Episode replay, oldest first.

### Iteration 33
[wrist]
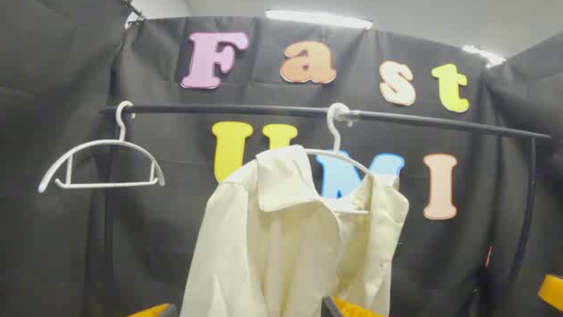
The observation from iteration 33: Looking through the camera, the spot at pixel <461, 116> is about 1.3 m away.

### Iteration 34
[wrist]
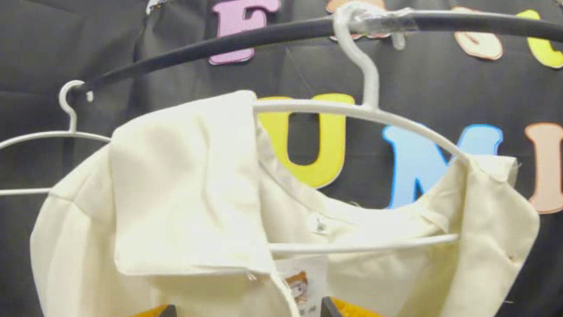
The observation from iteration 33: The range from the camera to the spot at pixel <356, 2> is 2.4 m.
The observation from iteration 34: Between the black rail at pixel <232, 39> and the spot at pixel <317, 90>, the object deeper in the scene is the spot at pixel <317, 90>.

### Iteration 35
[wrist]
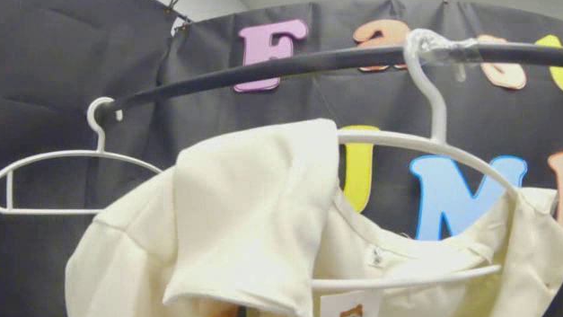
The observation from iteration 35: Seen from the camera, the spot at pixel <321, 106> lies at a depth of 0.9 m.

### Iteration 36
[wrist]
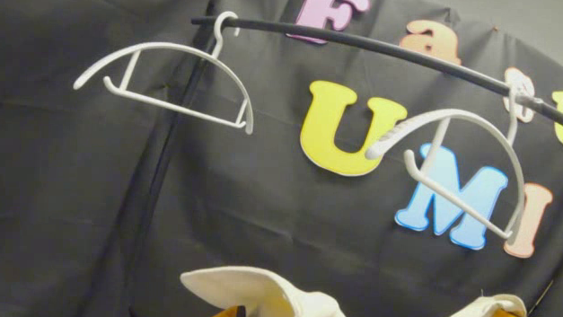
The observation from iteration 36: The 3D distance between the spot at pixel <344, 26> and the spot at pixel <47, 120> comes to 1.1 m.
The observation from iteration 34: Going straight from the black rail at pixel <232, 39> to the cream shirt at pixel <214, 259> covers 0.2 m.
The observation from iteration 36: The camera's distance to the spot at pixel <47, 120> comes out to 0.6 m.
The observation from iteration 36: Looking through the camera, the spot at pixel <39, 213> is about 0.6 m away.
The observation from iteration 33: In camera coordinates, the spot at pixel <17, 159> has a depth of 0.6 m.
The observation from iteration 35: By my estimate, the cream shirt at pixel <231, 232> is 0.1 m from the camera.
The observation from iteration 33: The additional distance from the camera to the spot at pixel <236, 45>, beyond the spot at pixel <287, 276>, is 0.9 m.
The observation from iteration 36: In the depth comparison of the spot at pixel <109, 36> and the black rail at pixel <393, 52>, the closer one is the black rail at pixel <393, 52>.
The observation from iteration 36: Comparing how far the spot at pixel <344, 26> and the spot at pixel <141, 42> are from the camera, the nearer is the spot at pixel <141, 42>.
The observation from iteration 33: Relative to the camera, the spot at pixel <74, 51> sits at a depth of 0.9 m.
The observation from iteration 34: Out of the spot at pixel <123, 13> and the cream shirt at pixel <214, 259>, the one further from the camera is the spot at pixel <123, 13>.
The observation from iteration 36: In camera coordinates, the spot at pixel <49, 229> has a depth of 0.7 m.
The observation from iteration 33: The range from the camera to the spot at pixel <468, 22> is 2.1 m.
